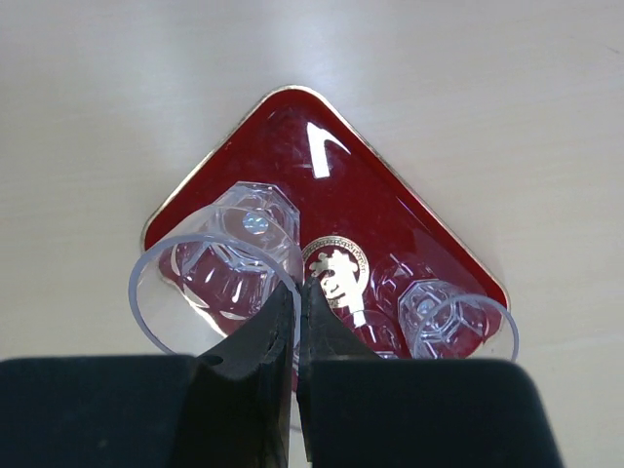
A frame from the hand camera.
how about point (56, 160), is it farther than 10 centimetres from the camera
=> yes
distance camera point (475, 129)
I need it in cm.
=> 27.9 centimetres
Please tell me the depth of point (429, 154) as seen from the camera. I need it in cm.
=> 28.0 centimetres
